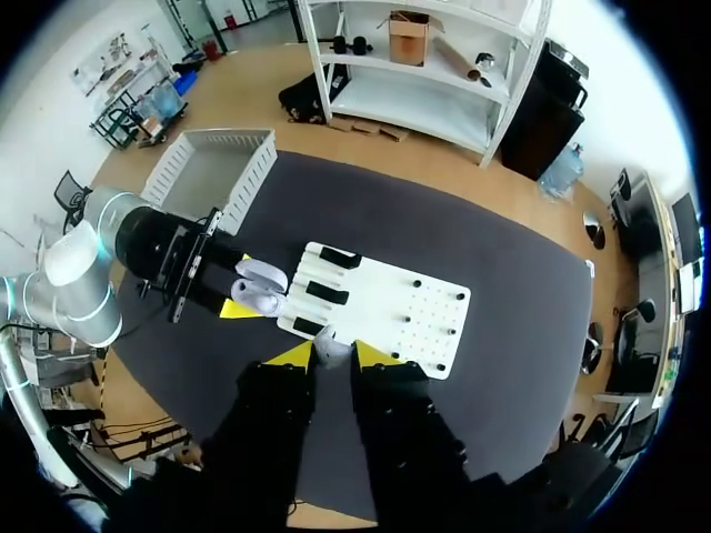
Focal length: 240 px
Work out which of point (x=246, y=68) and point (x=286, y=140) is closer to the camera.

Point (x=286, y=140).

How far from point (x=242, y=313) is point (x=456, y=388)? Measure in m.

0.346 m.

If you measured from the camera, would point (x=386, y=140) or point (x=456, y=388) be closer?

Point (x=456, y=388).

quick q: point (x=242, y=313) under 0.27 m from the cam? Return a boolean.

True

Please report the distance between the lens and point (x=513, y=363). Measure in m.

0.310 m.

How far off is point (x=309, y=247) from whoever took this picture? Measure in m.

0.407 m.

Now find how far point (x=386, y=140) is from point (x=513, y=363). Measure in m.

1.468 m.

